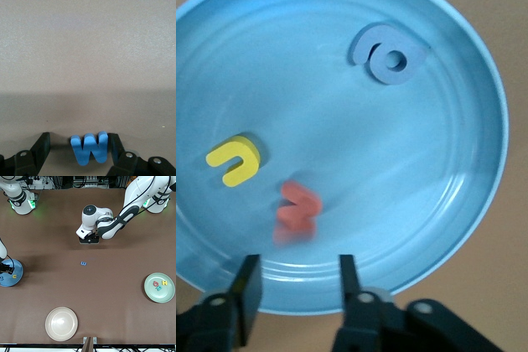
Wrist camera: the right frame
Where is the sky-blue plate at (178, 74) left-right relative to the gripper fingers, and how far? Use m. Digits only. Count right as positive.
-0.055
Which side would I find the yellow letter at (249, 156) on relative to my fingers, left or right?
left
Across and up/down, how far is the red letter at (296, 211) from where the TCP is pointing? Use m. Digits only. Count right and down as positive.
[-0.003, -0.021]
